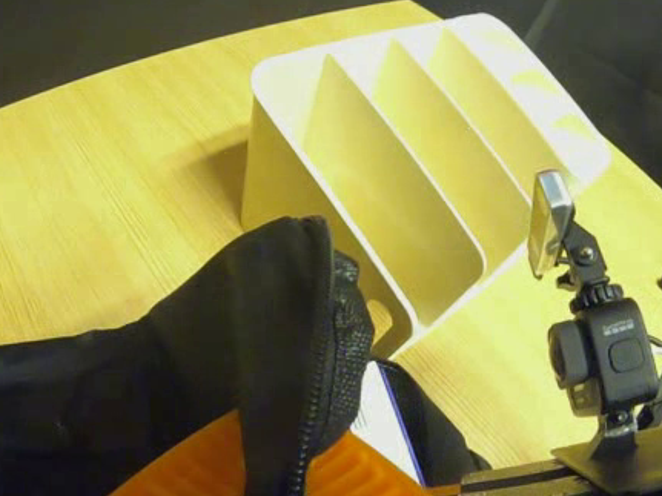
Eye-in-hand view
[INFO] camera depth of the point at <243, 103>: 22.0 in.
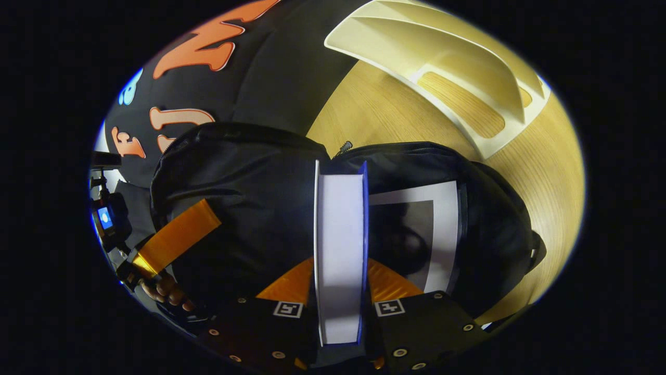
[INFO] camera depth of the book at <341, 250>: 4.3 in.
